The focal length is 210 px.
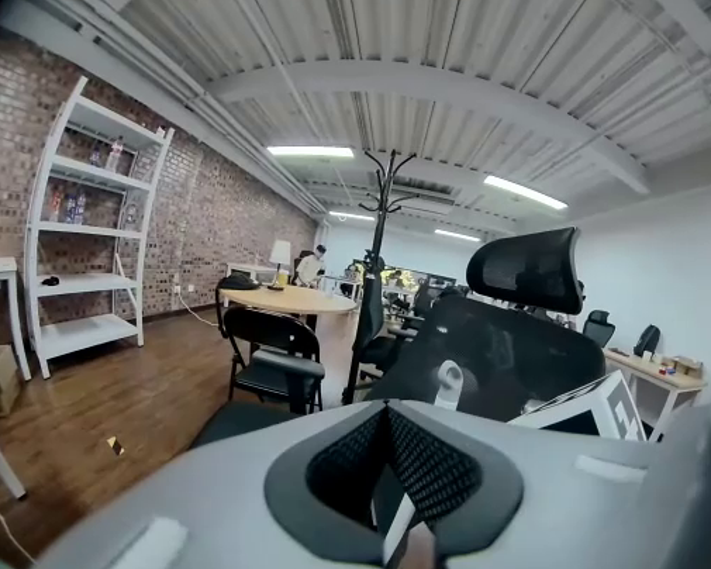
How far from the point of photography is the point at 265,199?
392.0 cm

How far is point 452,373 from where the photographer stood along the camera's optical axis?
41.0 centimetres

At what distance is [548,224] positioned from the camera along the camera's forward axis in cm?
319.2

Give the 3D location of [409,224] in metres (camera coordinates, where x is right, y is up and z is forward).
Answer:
(1.244, 1.436, 4.850)

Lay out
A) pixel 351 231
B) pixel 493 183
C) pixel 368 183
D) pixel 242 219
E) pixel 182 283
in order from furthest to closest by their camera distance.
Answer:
1. pixel 351 231
2. pixel 368 183
3. pixel 242 219
4. pixel 182 283
5. pixel 493 183

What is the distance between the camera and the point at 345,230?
16.986ft

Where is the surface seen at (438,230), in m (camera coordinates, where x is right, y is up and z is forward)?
(1.888, 1.279, 4.604)

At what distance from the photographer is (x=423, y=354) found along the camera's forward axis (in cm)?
54.4

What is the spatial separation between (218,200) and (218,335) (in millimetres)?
1995

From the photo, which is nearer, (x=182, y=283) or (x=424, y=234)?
(x=182, y=283)

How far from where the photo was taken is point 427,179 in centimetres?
315.6

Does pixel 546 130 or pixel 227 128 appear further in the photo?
pixel 227 128

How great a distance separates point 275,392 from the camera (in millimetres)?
894

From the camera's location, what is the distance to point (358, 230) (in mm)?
5122

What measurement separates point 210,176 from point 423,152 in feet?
10.252

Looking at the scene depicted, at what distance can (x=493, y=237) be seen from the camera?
14.215 ft

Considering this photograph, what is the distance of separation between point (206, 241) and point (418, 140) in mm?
3354

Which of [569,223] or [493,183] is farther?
[569,223]

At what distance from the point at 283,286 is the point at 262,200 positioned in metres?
2.909

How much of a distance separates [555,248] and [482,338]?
23.7cm

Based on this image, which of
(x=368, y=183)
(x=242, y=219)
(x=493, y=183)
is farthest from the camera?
(x=368, y=183)

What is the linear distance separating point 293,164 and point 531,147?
384.2 cm

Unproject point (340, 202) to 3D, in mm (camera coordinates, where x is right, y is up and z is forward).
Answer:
(-399, 2023, 5094)
